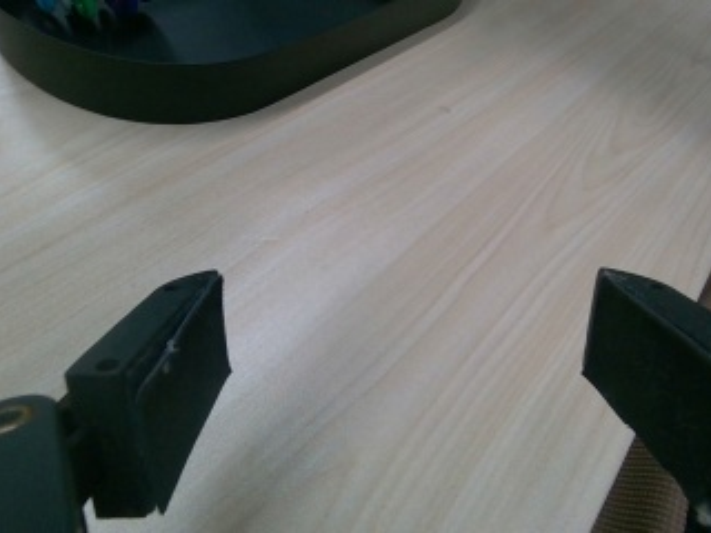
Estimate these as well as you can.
Say the depth of the surface at 87,152.
0.187 m
I need to know which of the surface at 516,132 and the surface at 338,272 is farther from the camera.
The surface at 516,132
Compute the depth of the surface at 496,405 in camera coordinates.
0.169 m
camera to the surface at 269,205 distance pls
0.193 m
Let me know whether the surface at 327,85 is farther from the camera than 0.1 m. (yes/no)
Yes
distance from camera to the surface at 547,263?
0.210 m
